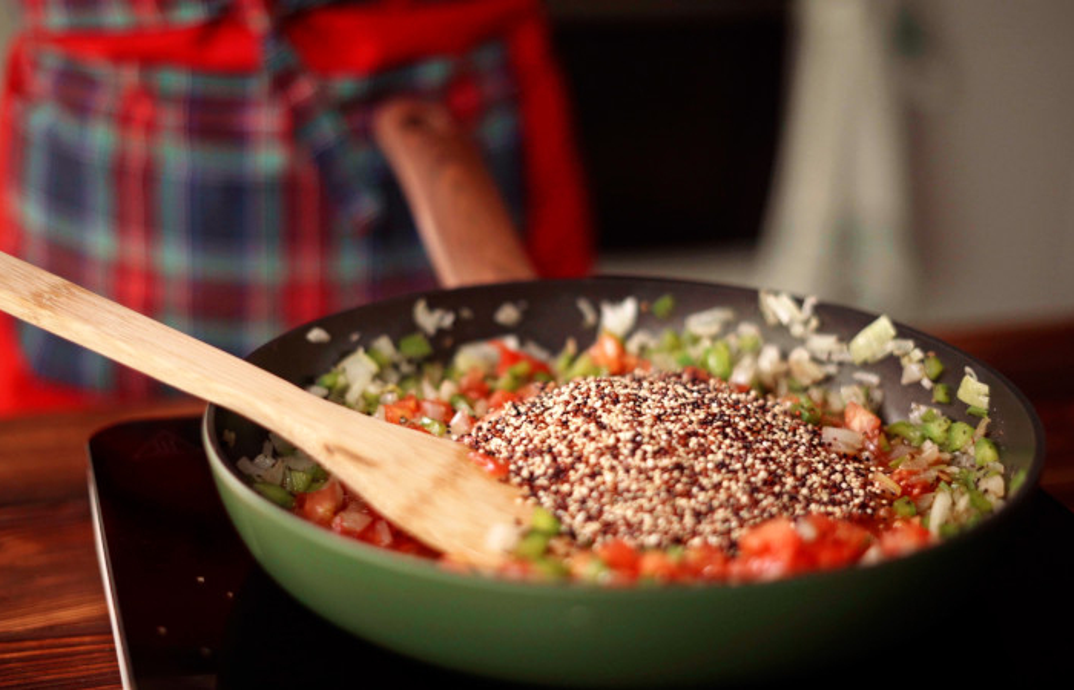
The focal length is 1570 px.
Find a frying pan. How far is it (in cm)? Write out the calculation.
Location: (583, 609)
Edge pixels: (221, 492), (1001, 554)
Span in the image = sqrt((1001 - 221)^2 + (554 - 492)^2) = 782 px
Physical span ≈ 26.0 cm
Distance = focal length * physical span / span in the image = 1570 * 26.0 / 782 = 52.2 cm
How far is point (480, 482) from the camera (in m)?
0.614
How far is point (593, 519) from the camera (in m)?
0.595
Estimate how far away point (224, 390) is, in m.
0.618
